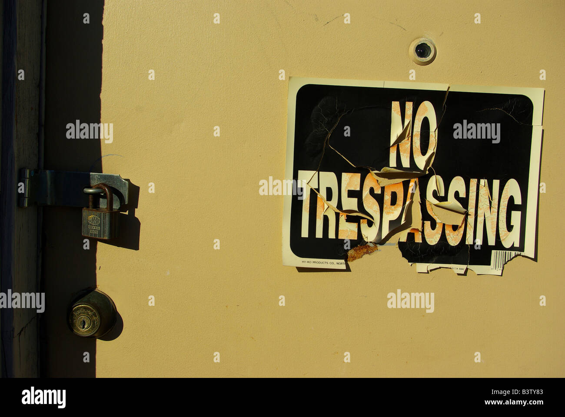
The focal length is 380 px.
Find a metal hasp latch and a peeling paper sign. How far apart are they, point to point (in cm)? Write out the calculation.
Metal hasp latch: at (68, 188), depth ≈ 45.9 cm
Peeling paper sign: at (411, 174), depth ≈ 47.2 cm
Offset across the image ≈ 42.0 cm
Depth offset = 47.2 - 45.9 = 1.3 cm
Total distance = √(offset across the image² + depth offset²) = √(42.0² + 1.3²) = 42.0 cm
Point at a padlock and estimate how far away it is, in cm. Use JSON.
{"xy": [101, 217], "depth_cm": 44.5}
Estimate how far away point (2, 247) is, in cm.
41.5
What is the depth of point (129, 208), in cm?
47.1
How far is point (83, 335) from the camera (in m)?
0.466
